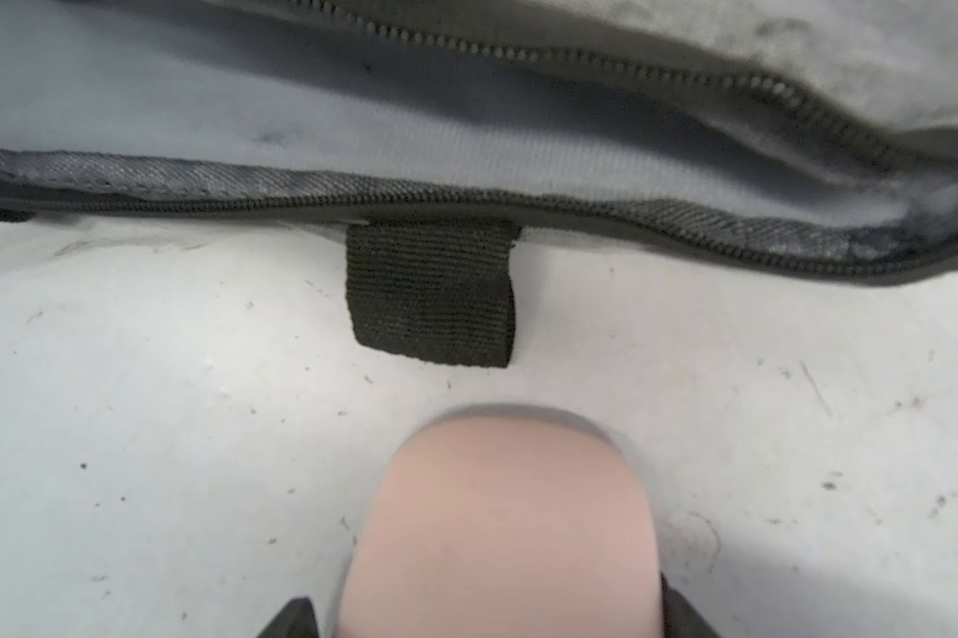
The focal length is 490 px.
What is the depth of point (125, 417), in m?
0.13
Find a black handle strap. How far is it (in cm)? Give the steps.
Location: (431, 297)
Opposite edges: (346, 287), (512, 295)
Size in pixels = √((512 − 346)² + (295 − 287)²) = 166 px
Physical size ≈ 3.7 cm
Depth = focal length × physical size / size in pixels = 490 × 3.7 / 166 = 10.9 cm
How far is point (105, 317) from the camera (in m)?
0.14
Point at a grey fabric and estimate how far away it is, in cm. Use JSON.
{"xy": [861, 4], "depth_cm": 8.2}
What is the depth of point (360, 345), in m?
0.13
